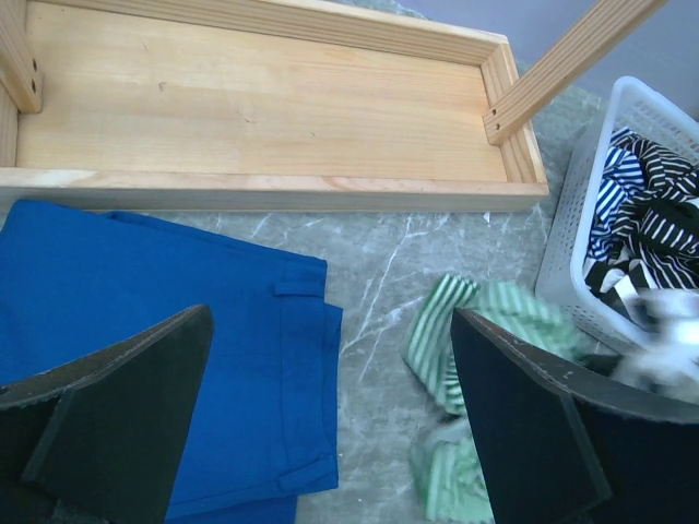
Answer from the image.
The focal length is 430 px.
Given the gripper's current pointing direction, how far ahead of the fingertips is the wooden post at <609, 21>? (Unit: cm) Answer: ~35.3cm.
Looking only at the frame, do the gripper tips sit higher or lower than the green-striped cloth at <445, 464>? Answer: Higher.
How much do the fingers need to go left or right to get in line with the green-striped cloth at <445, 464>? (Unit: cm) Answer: 9.8cm to the right.
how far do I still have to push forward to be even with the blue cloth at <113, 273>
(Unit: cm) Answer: ~13.1cm.
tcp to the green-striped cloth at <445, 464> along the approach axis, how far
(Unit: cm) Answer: ~3.1cm.
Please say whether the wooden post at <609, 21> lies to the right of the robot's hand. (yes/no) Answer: Yes.
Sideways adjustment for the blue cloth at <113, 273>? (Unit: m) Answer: 0.187m to the left.
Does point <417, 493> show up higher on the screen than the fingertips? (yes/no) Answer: No.
